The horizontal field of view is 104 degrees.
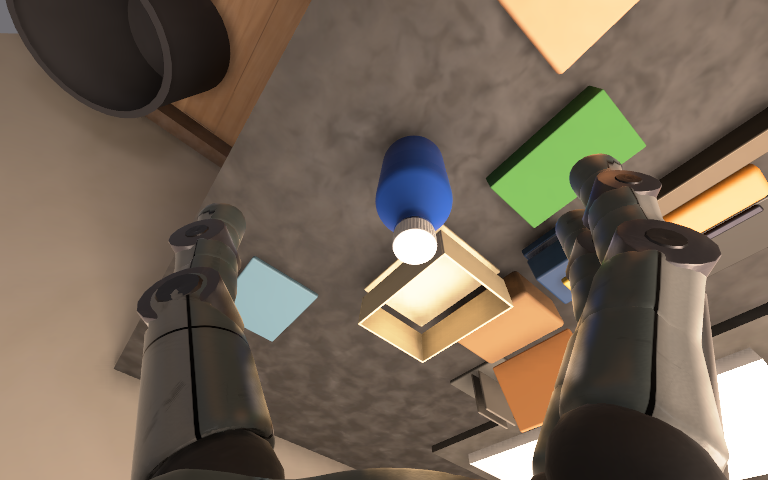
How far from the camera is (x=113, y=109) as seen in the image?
2.981 ft

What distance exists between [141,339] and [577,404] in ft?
2.47

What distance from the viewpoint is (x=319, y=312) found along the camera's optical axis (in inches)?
20.11

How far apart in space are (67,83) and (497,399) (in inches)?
53.57

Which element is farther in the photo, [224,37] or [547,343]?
[224,37]

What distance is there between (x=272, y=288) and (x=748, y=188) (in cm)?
59.6

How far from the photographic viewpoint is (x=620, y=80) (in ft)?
0.98

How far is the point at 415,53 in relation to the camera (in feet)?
0.98

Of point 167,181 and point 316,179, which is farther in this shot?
point 167,181

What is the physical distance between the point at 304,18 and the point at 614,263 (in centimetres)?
33.3

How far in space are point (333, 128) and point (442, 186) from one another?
0.16 metres

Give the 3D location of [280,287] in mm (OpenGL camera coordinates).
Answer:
(-161, -74, -474)

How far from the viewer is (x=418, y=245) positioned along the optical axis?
0.711 feet

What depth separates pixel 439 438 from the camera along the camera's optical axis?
723mm

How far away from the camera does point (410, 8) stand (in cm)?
27.8

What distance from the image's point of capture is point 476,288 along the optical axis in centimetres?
44.7

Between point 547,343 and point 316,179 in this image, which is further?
point 547,343

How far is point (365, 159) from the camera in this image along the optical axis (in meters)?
0.36

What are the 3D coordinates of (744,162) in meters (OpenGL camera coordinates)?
(0.362, 0.078, -0.307)

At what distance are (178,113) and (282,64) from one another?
1211 mm

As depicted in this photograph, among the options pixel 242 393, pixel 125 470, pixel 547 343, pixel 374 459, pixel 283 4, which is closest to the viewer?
pixel 242 393

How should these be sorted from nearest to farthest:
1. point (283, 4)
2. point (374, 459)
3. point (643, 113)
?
point (643, 113), point (374, 459), point (283, 4)

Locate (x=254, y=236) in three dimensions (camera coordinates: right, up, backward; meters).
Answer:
(-0.184, 0.005, -0.433)
